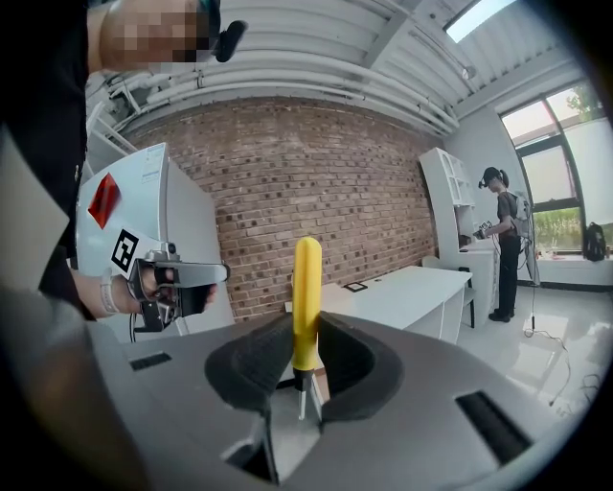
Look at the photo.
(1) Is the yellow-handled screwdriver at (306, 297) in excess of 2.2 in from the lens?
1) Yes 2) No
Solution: 1
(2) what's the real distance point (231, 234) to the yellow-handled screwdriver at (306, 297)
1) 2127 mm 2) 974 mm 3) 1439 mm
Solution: 2
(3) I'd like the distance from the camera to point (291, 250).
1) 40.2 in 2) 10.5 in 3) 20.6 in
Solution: 1
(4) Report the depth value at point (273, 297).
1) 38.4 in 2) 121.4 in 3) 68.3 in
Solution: 1
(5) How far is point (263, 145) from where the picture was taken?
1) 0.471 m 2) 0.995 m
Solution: 2
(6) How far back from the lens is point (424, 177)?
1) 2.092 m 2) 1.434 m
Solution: 2
